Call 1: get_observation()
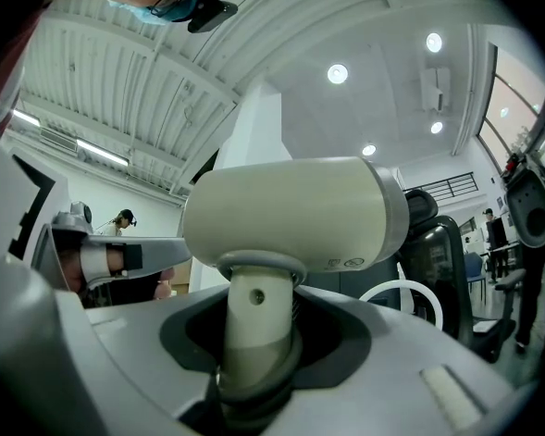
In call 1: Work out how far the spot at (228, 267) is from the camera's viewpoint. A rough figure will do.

8 cm.

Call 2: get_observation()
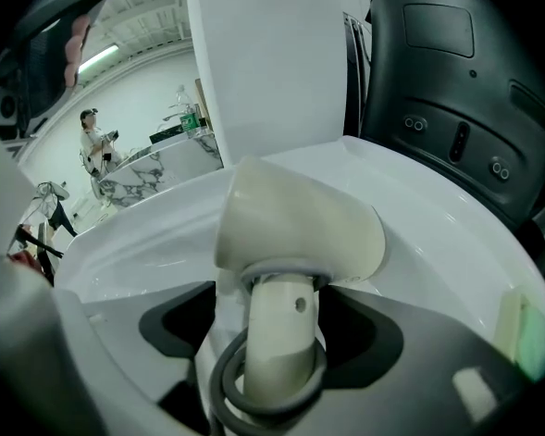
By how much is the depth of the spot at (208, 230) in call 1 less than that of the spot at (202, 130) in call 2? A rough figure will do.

32 cm.

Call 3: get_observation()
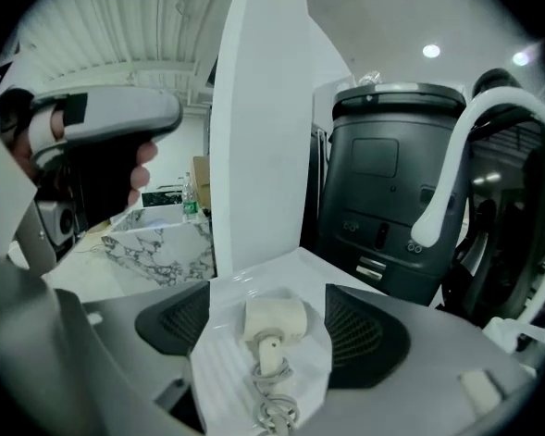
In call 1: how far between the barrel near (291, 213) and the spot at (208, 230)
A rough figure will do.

5 cm.

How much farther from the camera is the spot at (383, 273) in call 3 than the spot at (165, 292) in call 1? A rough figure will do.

28 cm.

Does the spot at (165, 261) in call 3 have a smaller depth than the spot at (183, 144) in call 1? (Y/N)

Y.

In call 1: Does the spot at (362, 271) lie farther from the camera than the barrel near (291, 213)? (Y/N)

Y.

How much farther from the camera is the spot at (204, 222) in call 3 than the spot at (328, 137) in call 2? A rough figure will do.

31 cm.

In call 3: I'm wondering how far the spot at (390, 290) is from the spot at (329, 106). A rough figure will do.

187 cm.

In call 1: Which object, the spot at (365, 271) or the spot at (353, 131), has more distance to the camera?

The spot at (353, 131).

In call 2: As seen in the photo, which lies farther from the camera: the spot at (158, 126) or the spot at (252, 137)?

The spot at (158, 126).

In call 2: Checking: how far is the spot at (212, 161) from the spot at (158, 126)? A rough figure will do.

225 cm.

